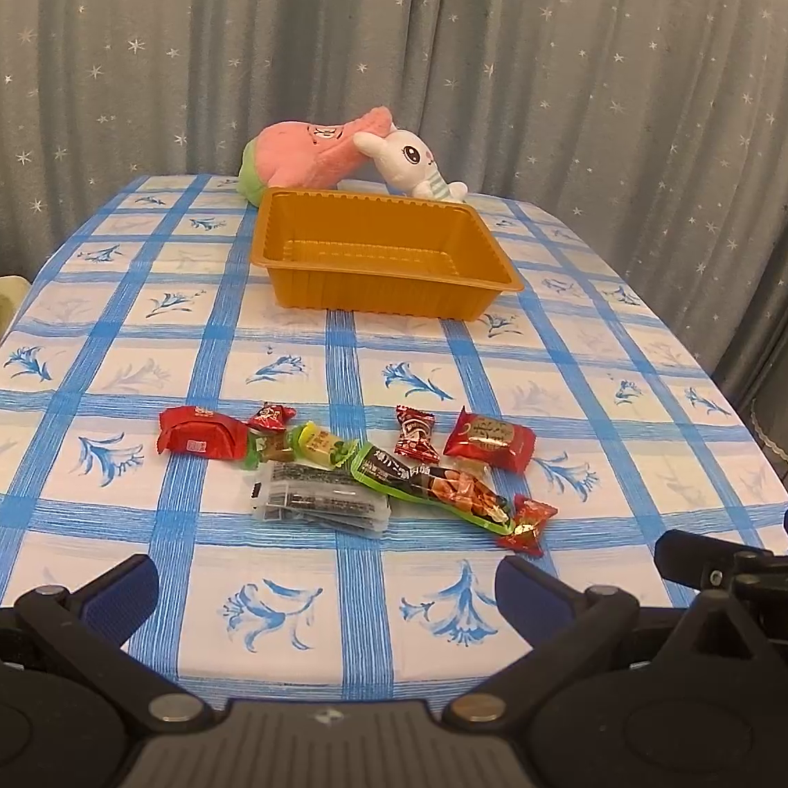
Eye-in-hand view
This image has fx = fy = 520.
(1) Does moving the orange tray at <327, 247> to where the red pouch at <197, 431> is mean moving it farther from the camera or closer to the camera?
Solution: closer
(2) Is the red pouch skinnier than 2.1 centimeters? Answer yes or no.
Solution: No.
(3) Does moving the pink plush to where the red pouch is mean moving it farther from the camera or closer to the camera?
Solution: closer
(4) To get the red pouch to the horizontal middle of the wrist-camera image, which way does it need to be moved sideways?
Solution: right
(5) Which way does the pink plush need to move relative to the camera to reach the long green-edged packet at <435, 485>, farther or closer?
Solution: closer
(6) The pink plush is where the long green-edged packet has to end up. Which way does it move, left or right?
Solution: left
